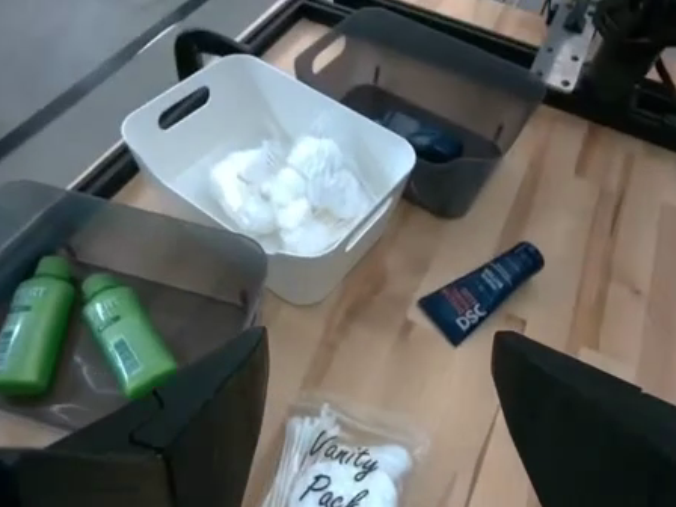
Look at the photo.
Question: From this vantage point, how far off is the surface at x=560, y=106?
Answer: 53.8 cm

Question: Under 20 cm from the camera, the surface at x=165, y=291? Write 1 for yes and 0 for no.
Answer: 0

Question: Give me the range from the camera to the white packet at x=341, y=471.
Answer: 28.7 cm

